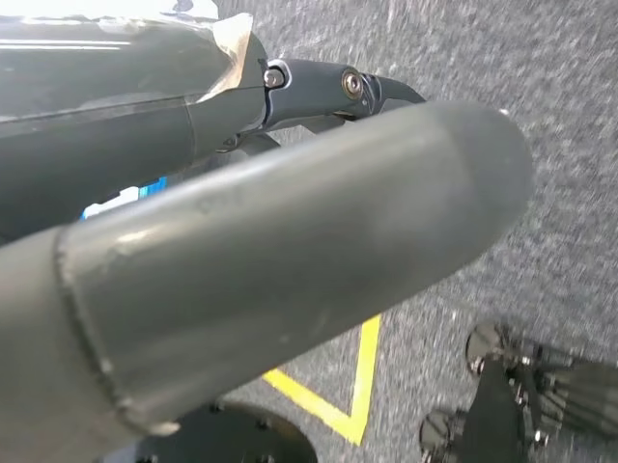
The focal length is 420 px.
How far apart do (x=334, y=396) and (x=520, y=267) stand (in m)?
0.46

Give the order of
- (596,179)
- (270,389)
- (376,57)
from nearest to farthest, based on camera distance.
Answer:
(596,179), (376,57), (270,389)

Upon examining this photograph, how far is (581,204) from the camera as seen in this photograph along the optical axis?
0.49m

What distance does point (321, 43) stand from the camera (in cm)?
80.2

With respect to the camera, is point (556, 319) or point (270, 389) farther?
point (270, 389)

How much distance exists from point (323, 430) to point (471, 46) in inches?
29.66

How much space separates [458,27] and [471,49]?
43 mm

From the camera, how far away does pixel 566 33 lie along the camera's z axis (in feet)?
1.63

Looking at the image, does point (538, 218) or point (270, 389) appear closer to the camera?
point (538, 218)

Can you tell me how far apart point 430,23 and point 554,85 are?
0.729 feet

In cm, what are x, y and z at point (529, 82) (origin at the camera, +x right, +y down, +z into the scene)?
(29.2, -19.7, 53.1)

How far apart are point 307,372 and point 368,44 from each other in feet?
2.14

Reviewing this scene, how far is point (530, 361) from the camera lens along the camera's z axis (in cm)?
52.2

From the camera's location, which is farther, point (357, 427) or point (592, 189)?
point (357, 427)

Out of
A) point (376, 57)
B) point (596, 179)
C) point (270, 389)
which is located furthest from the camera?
point (270, 389)

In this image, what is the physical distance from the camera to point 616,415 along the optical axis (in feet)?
1.52

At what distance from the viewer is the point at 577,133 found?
1.617 feet

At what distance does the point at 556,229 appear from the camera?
51.5 centimetres

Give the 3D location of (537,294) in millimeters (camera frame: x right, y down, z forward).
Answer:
(304, 84, 537)

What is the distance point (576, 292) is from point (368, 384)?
397 mm

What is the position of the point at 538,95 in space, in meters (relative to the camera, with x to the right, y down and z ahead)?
(0.299, -0.179, 0.524)

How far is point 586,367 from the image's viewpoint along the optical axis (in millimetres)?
486

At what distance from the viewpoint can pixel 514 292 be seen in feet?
1.83
